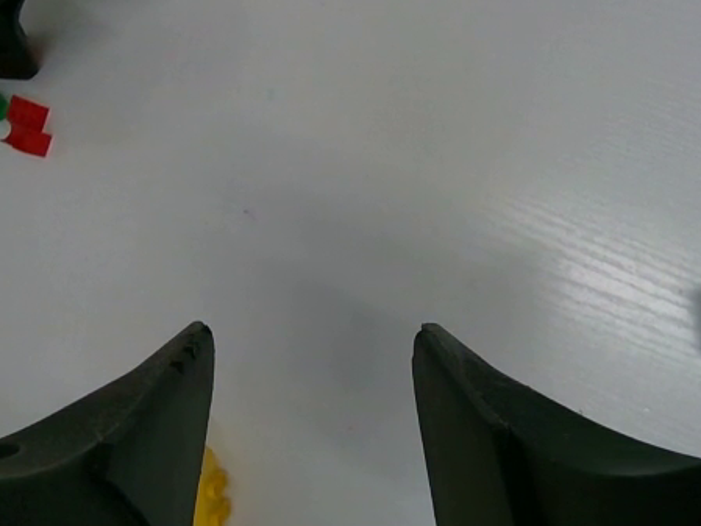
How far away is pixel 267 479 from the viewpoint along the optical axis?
0.341m

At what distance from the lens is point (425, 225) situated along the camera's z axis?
320mm

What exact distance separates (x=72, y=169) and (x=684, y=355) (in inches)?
13.91

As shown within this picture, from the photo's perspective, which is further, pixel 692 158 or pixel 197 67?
pixel 197 67

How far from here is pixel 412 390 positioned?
32.1 centimetres

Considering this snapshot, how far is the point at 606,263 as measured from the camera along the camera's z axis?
0.977 ft

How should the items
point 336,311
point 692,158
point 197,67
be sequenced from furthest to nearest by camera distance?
point 197,67
point 336,311
point 692,158

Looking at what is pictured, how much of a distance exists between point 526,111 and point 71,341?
0.297 metres

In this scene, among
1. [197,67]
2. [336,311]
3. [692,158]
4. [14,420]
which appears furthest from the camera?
[14,420]

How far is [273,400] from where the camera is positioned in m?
0.341

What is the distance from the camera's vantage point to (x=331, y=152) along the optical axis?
33.2cm

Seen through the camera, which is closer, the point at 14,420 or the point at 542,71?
the point at 542,71

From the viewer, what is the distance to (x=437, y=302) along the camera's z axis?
31.8cm

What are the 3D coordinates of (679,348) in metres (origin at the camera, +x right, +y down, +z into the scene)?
(0.151, 0.039, 0.290)

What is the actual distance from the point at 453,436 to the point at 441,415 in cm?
1.0

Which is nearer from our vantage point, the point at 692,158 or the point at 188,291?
the point at 692,158

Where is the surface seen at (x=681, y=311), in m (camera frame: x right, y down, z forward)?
(0.152, 0.022, 0.290)

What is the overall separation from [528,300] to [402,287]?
6.3cm

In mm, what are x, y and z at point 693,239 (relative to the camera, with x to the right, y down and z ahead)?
(158, -11, 288)

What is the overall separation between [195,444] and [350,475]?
216 millimetres

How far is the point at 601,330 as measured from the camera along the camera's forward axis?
298 mm

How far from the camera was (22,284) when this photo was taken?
15.12 inches

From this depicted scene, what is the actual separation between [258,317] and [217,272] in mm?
36
